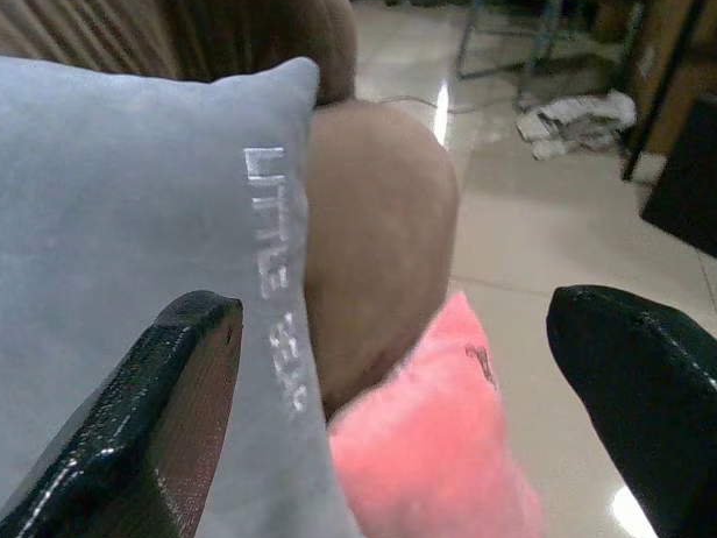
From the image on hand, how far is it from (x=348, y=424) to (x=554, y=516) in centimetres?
43.0

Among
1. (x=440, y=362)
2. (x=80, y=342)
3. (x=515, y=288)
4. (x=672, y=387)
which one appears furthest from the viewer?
(x=515, y=288)

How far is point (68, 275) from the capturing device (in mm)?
217

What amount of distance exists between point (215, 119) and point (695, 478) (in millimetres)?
231

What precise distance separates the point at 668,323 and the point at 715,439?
0.018 metres

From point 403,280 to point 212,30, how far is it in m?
0.518

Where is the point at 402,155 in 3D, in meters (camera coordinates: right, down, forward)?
(0.058, -0.149, 0.621)

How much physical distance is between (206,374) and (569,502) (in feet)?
2.412

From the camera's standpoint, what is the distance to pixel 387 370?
0.464m

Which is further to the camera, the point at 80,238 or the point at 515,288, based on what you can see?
the point at 515,288

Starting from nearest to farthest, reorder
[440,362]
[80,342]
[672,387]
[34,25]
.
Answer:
[672,387]
[80,342]
[440,362]
[34,25]

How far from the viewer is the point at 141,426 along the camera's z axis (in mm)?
60

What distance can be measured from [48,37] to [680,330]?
0.759m

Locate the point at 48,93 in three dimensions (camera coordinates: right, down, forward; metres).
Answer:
(-0.144, -0.082, 0.221)

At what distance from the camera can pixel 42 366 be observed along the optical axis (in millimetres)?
196

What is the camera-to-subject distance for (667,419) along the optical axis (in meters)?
0.069

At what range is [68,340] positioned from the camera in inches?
7.67

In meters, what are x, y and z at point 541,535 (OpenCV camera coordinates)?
(0.247, 0.358, 0.633)

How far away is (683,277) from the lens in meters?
0.959

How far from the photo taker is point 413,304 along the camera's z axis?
50.0cm

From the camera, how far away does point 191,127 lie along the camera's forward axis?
0.230 metres

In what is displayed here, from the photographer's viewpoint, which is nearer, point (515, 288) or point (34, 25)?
point (34, 25)

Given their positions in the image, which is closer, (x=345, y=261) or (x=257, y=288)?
(x=257, y=288)
